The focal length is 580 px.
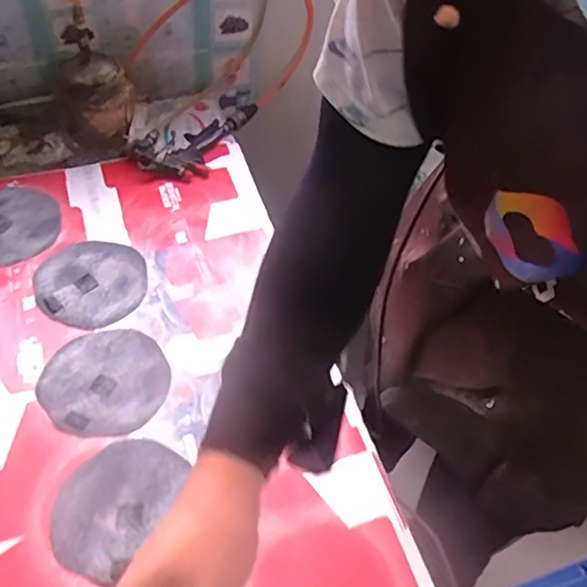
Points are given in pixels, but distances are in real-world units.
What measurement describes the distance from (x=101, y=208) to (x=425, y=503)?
69.6 cm

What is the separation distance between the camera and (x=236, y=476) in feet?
1.158

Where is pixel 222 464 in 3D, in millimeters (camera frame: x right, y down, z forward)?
(-43, 105, 358)

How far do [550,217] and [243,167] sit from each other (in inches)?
29.40

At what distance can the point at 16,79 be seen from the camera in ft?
3.636

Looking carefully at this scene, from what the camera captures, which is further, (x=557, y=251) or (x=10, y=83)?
(x=10, y=83)

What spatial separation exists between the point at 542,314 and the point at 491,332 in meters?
0.049

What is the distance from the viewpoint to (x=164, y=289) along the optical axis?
80.6 cm

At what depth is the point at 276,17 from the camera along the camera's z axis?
3.587ft

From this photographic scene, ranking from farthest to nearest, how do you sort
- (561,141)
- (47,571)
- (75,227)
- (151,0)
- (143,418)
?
(151,0), (75,227), (143,418), (47,571), (561,141)

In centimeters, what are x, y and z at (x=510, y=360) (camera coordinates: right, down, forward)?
(20.1, 6.2, 54.0)

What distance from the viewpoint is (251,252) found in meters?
0.863

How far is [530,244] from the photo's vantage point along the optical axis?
14.30 inches

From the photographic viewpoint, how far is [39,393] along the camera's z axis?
2.301 feet

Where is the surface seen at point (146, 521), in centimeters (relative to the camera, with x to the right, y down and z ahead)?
(-15.4, 23.9, 61.3)

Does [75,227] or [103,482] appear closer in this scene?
[103,482]

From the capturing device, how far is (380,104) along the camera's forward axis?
1.198 feet

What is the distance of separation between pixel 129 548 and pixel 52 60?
966 millimetres

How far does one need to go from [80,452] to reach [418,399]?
40.0cm

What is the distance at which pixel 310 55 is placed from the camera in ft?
3.686

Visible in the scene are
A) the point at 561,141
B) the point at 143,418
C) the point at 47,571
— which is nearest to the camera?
the point at 561,141

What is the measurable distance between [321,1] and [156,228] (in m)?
0.583

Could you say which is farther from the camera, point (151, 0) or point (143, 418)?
point (151, 0)
